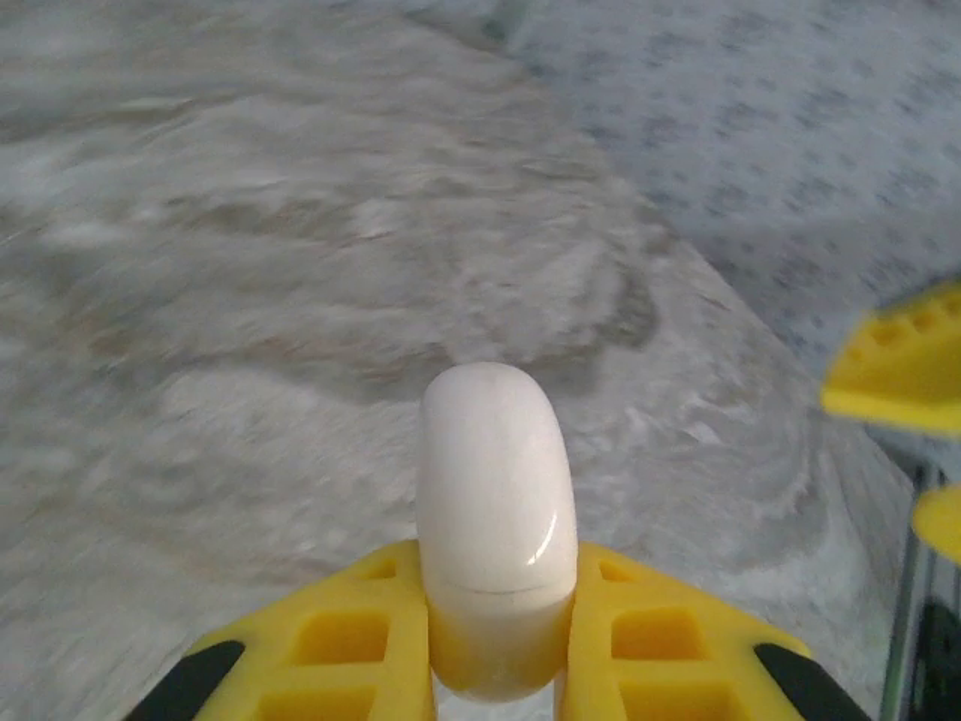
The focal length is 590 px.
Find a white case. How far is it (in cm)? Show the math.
Location: (496, 466)
Endpoints: (419, 536), (575, 524)
Apparent span = √((575 - 419)² + (536 - 524)²) = 156 px
True span ≈ 2.0 cm
Depth = focal length × true span / apparent span = 590 × 2.0 / 156 = 7.6 cm
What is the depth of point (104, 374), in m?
0.260
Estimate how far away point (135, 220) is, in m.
0.312
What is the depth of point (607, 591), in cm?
7.3
